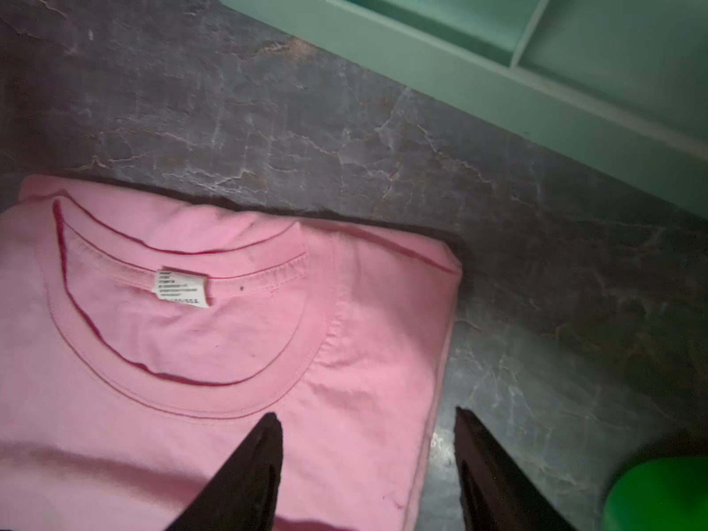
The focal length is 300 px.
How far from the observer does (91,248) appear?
18.8cm

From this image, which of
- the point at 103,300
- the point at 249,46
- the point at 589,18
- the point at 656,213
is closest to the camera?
the point at 589,18

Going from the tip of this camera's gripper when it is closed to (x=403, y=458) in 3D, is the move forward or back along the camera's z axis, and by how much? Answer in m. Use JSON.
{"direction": "forward", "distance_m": 0.057}

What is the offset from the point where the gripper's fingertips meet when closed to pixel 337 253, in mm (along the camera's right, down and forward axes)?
(-12, -55, 58)

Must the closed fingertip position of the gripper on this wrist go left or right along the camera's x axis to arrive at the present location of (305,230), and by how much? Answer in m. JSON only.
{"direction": "left", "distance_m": 0.029}

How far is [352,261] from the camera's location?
0.152 metres

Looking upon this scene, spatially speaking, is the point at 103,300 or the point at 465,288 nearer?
the point at 465,288

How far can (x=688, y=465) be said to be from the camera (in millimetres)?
127

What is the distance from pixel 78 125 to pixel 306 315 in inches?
7.55

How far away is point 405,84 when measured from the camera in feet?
0.497

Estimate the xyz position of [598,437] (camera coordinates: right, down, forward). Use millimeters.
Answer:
(120, 79, 144)

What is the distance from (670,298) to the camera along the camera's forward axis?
13.3cm

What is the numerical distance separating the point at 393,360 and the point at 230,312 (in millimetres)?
96

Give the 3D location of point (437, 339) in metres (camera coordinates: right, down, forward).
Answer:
(0.041, 0.033, 0.144)

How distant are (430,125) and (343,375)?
130 millimetres

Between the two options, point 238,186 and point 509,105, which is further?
point 238,186

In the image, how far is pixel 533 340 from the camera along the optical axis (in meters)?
0.147

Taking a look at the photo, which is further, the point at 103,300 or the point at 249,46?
the point at 103,300

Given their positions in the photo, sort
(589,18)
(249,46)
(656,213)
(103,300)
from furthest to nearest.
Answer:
(103,300)
(249,46)
(656,213)
(589,18)

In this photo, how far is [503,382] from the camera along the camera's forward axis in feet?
0.501

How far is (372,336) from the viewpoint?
15.4cm

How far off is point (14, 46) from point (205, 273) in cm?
20.2

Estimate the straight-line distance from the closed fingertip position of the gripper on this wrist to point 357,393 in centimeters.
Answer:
6.3

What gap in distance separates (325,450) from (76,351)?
0.168 m

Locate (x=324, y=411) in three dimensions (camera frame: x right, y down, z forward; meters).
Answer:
(-0.016, 0.073, 0.163)

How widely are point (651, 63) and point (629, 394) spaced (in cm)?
13.4

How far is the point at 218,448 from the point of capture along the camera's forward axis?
0.180m
